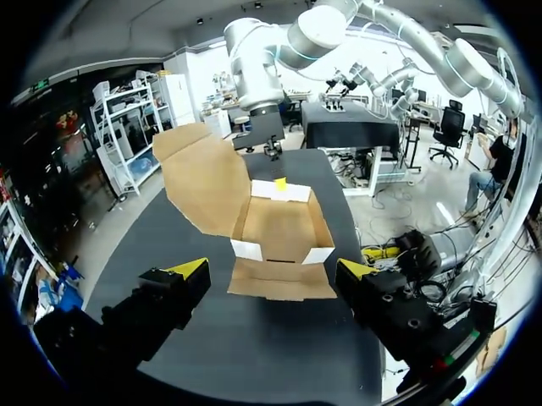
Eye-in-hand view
- is the surface at (246, 319) behind the surface at (370, 176) depth-wise
Return a boolean.
= False
- The surface at (169, 112) is how far from the surface at (370, 176) (cm)? No need to be exact. Number only.
= 409
- How far from the surface at (385, 90) is the surface at (246, 319) (cm)? No need to be exact. Number only.
= 155
- Quick one: depth of the surface at (297, 192) (cm)? No need to be exact. Number only.
= 41
- How far does the surface at (294, 98) lie from the point of view of this shot (cm)? No need to be exact. Number only.
= 388
